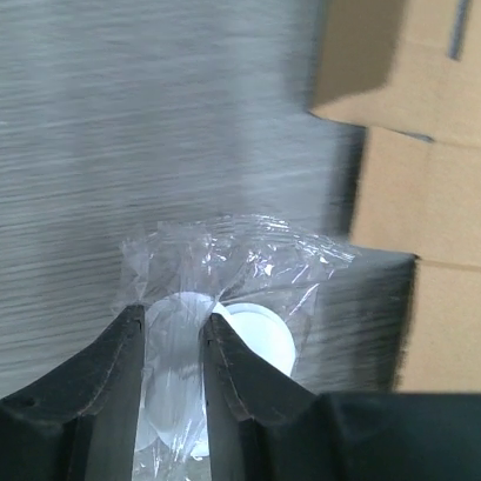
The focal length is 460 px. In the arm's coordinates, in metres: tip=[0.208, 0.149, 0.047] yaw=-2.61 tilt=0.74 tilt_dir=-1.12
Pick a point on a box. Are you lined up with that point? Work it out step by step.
Box: pixel (452, 68)
Where the gripper would land, going straight down: (168, 307)
Gap right in the picture ≈ 0.113 m
Gap up in the picture ≈ 0.091 m
Picture right, in the arm's axes = (cos(yaw), sin(yaw)) = (cos(-2.61), sin(-2.61)) = (-0.862, -0.507)
Picture up, in the arm's axes = (-sin(yaw), cos(yaw)) = (0.507, -0.862)
Move = gap right × picture right + gap up × picture up = 0.113 × (-0.862, -0.507) + 0.091 × (0.507, -0.862) = (-0.051, -0.136) m
Target = tip + move = (0.208, 0.149) + (-0.051, -0.136) = (0.157, 0.013) m
Distance to move = √((-0.051)² + (-0.136)²) = 0.145 m
Lined up (within 0.02 m)? 0.145 ≥ 0.02, so no
